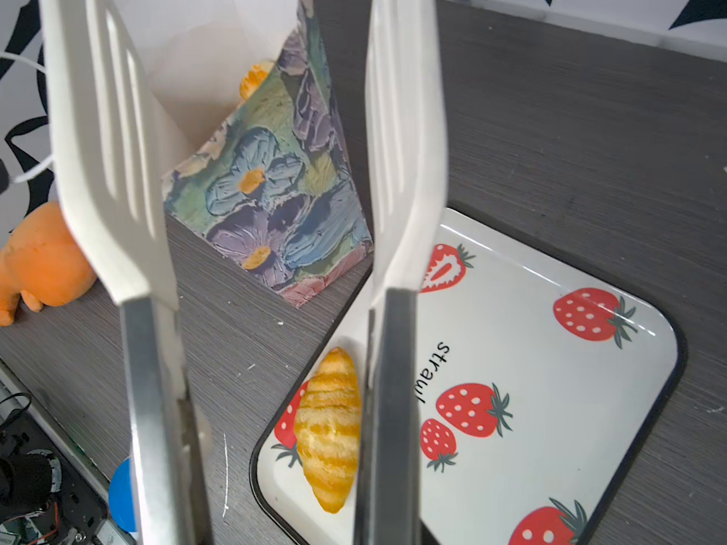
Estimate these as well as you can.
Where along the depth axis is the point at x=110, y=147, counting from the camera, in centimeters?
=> about 7.0 cm
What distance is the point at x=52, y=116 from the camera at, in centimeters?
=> about 6.3 cm
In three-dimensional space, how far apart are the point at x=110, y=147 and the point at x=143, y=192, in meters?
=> about 0.010 m
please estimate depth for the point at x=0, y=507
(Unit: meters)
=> about 0.298 m
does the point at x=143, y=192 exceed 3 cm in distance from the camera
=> yes
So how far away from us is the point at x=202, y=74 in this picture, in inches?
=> about 13.8 in
